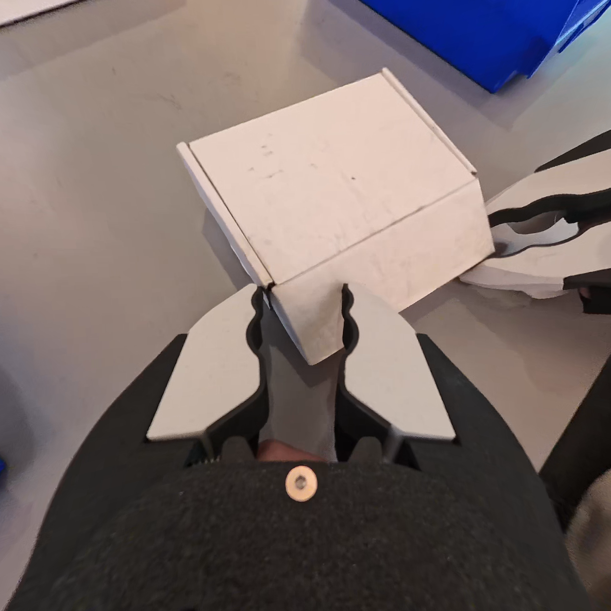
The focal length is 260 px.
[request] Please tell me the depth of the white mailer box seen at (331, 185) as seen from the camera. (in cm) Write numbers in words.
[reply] Fifteen centimetres
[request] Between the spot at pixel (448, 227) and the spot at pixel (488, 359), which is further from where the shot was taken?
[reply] The spot at pixel (488, 359)
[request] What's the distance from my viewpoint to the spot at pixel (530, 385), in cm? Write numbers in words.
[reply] Eighteen centimetres
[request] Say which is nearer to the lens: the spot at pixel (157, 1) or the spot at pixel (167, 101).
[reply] The spot at pixel (167, 101)
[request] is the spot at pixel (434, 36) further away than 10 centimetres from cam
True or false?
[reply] True
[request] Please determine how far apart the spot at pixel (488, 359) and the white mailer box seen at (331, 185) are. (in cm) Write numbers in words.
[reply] Sixteen centimetres
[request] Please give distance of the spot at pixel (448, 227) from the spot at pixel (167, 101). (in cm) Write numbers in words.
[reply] Twenty-six centimetres
